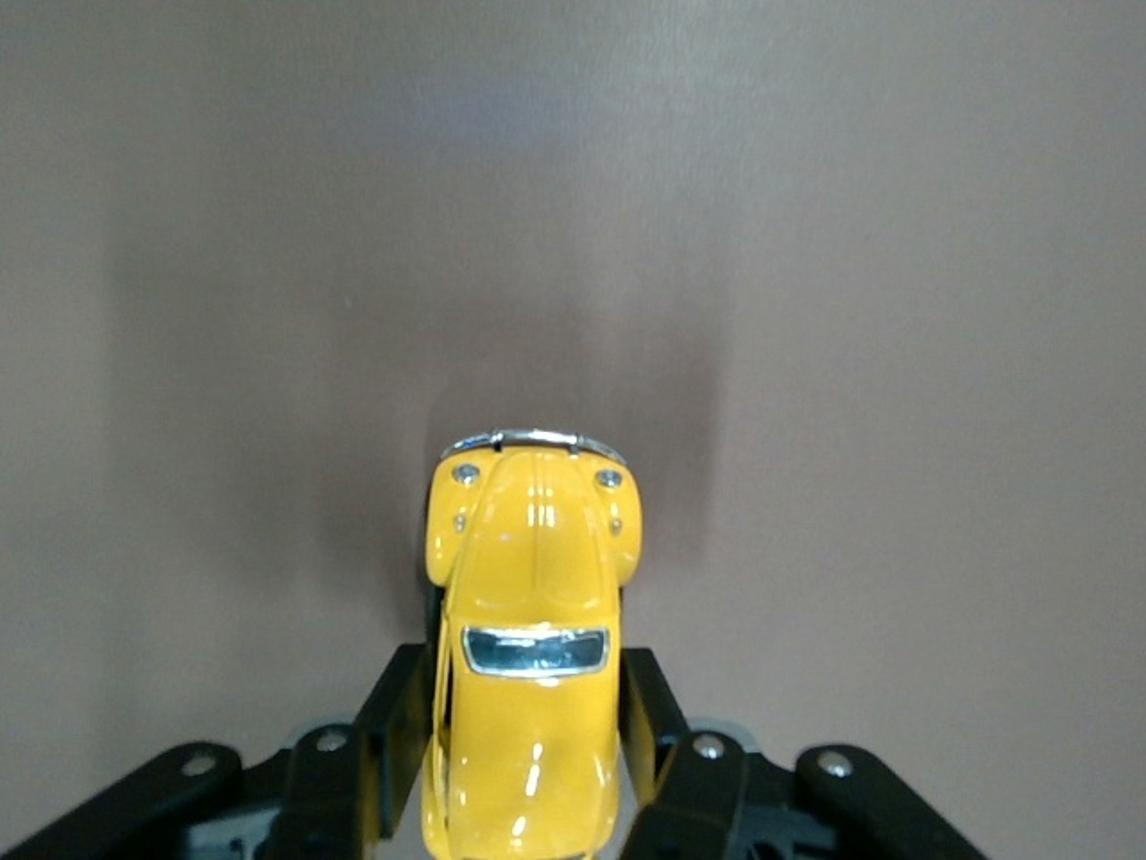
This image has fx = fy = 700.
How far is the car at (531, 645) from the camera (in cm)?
14.3
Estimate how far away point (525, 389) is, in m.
0.153
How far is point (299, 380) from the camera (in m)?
0.147
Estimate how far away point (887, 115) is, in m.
0.153
